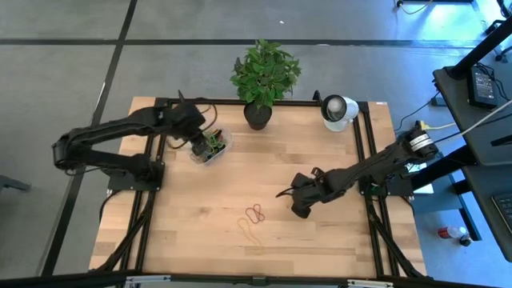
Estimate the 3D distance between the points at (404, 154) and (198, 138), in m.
0.606
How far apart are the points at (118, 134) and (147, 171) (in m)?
0.262
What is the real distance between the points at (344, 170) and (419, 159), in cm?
18.8
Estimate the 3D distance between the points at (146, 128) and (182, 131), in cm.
12.2
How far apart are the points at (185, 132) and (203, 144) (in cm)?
7.0
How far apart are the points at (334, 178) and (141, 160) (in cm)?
65.5
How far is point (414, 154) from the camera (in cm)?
69.3
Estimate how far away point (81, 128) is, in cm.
67.5
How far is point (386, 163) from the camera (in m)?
0.669
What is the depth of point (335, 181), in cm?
73.7
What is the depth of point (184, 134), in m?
0.820
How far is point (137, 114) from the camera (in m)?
0.705
